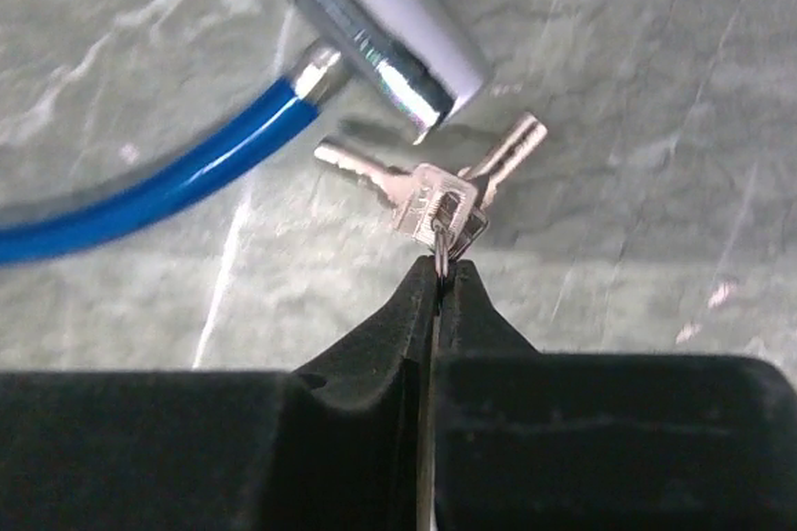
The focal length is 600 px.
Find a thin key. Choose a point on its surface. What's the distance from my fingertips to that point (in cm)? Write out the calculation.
Where the fingertips would meet: pixel (448, 272), depth ≈ 14.9 cm
Thin key: pixel (385, 178), depth ≈ 15.1 cm
Ahead = object depth - fingertip depth = 15.1 - 14.9 = 0.2 cm
Right of the fingertips ≈ -1.6 cm
Down from the fingertips ≈ -2.3 cm
Total distance = √(ahead² + right² + down²) = √(0.2² + (-1.6)² + (-2.3)²) = 2.8 cm
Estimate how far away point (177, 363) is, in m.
0.189
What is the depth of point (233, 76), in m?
0.151
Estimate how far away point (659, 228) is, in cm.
15.6
